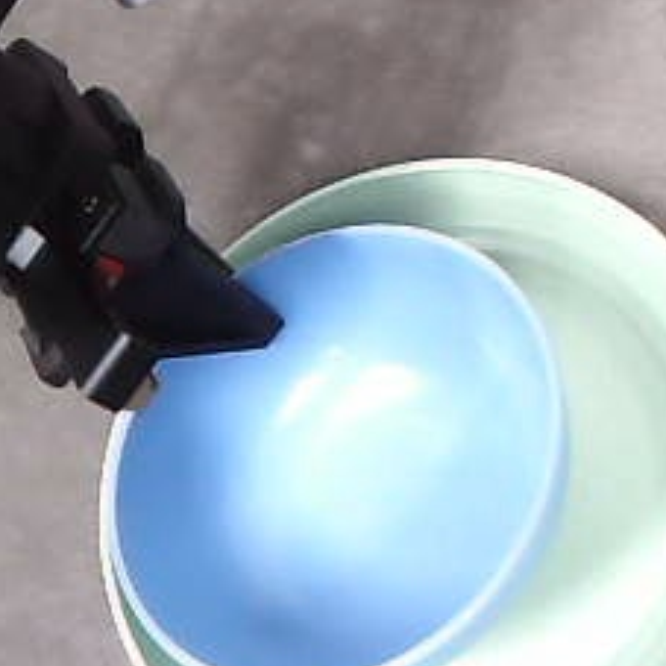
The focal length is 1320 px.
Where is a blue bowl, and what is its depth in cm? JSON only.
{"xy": [341, 494], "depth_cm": 40.1}
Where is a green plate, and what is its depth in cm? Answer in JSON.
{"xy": [614, 620], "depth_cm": 37.1}
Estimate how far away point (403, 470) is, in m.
0.40
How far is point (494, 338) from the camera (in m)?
0.38
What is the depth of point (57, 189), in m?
0.32
